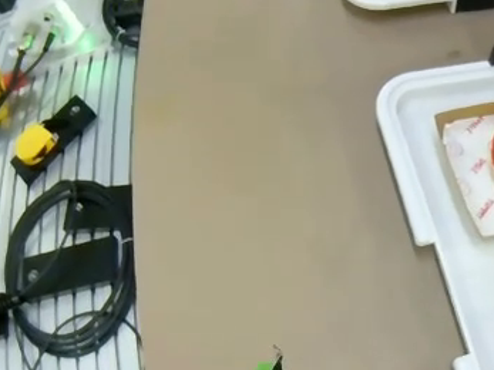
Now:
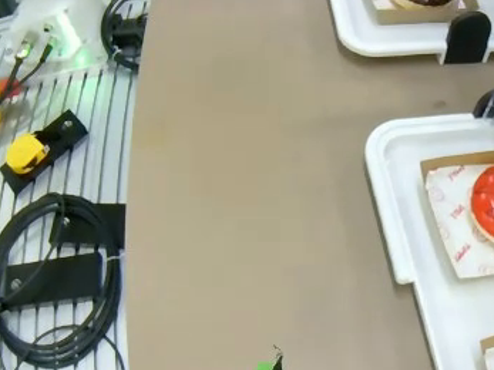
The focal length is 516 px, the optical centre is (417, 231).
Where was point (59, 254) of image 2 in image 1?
[74, 240]
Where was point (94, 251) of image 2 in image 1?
[109, 234]
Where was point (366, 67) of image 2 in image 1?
[374, 21]
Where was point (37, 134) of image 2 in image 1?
[46, 123]
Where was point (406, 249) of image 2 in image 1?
[425, 209]
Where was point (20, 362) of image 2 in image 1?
[42, 353]
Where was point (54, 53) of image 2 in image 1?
[57, 41]
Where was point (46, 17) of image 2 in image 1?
[45, 7]
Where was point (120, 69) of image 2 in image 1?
[125, 49]
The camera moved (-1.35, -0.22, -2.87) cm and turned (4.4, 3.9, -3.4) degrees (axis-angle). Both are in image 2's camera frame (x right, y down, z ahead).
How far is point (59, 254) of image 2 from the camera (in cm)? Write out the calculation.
Match in image 1: (74, 240)
Lens distortion: too large to triangulate
Depth by eye ≈ 56.2 cm
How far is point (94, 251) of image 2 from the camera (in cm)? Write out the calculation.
Match in image 1: (109, 234)
Lens distortion: too large to triangulate
Depth by eye ≈ 56.5 cm
